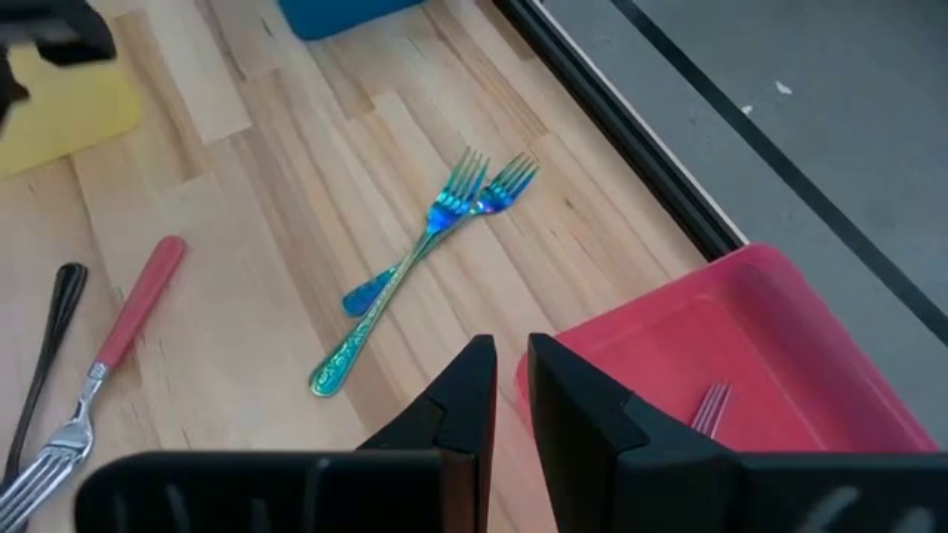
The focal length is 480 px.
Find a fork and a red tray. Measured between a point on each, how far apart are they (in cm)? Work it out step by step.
Fork: at (449, 208), depth ≈ 36.5 cm
Red tray: at (738, 326), depth ≈ 33.9 cm
Offset across the image ≈ 22.3 cm
Depth offset = 36.5 - 33.9 = 2.6 cm
Total distance = √(offset across the image² + depth offset²) = √(22.3² + 2.6²) = 22.5 cm
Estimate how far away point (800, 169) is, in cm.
145.3
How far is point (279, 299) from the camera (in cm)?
33.5
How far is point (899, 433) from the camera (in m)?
0.263
